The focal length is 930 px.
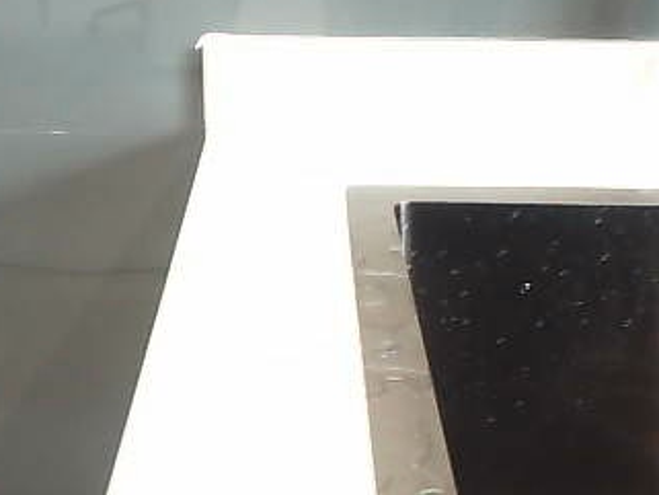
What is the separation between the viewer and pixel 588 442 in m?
0.549

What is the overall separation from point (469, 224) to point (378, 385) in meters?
0.181

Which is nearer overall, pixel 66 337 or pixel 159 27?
pixel 159 27

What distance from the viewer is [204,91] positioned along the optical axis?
59.7 cm

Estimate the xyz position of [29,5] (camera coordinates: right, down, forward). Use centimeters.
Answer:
(-19.1, -15.4, 58.4)

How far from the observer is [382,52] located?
59.0cm

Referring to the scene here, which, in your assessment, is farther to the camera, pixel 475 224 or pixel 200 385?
pixel 475 224

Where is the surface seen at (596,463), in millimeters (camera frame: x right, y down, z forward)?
(155, 126, 555)

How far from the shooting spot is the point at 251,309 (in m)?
0.375

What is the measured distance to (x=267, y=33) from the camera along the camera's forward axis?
1.972 ft

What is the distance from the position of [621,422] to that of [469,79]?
227 mm

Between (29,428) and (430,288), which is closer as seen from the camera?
(430,288)

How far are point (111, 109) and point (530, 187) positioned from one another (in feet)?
0.921

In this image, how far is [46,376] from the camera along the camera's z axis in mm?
696

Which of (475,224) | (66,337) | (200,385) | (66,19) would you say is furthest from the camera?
(66,337)

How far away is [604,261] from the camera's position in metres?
0.503

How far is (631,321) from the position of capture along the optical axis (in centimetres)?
51.8

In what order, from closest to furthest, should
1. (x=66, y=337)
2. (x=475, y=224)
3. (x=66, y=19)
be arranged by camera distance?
1. (x=475, y=224)
2. (x=66, y=19)
3. (x=66, y=337)

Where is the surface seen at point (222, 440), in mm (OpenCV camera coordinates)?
(-34, 61, 295)

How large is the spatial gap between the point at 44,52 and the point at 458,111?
272mm

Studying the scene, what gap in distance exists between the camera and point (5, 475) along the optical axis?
0.732 m

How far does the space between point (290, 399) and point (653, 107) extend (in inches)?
15.16

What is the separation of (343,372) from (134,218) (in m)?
0.347
